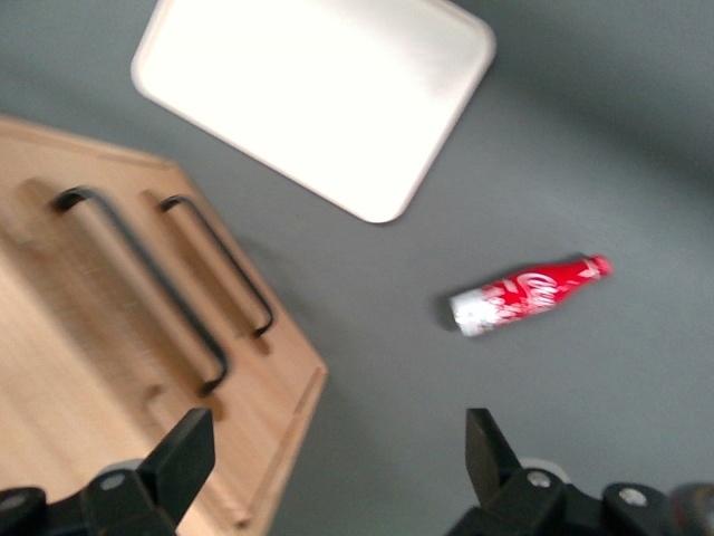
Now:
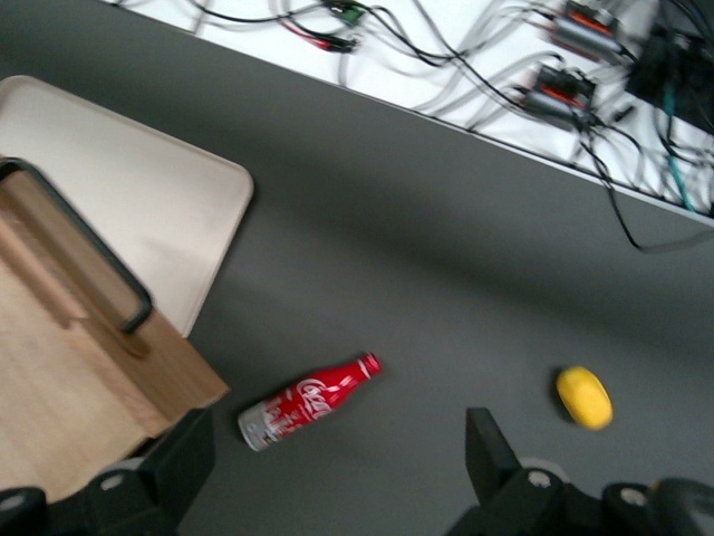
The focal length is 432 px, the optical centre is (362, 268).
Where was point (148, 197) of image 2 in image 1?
[369, 52]
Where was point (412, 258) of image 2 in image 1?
[657, 155]
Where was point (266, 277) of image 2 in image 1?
[490, 159]
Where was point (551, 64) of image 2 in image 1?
out of view
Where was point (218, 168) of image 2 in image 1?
[451, 24]
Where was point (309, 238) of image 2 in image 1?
[545, 119]
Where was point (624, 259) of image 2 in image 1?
out of view
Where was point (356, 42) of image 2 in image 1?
out of view
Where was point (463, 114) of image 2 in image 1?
out of view
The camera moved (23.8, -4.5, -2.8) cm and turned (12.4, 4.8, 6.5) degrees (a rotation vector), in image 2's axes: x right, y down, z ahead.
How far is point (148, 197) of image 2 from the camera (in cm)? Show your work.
Same point in image 1: (369, 52)
Lens distortion: small
Corrected for the turn = (369, 52) rotated by (-12.4, -4.8, -6.5) degrees = (316, 161)
Shift in x = 316 - 148 = 168 px
Pixels from centre = 316 - 362 = -46 px
Depth = (focal length × move right - pixels from centre × move ahead) / shift = (432 × 23.8 - (-46) × (-2.8)) / 168 = (10281.6 - 128.8) / 168 = 10152.8 / 168 = 60.4 cm
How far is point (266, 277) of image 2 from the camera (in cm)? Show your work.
Same point in image 1: (490, 159)
Lens distortion: small
Corrected for the turn = (490, 159) rotated by (-12.4, -4.8, -6.5) degrees = (441, 245)
Shift in x = 441 - 266 = 175 px
Pixels from centre = 441 - 362 = 79 px
Depth = (focal length × move right - pixels from centre × move ahead) / shift = (432 × 23.8 - 79 × (-2.8)) / 175 = (10281.6 - (-221.2)) / 175 = 10502.8 / 175 = 60.0 cm
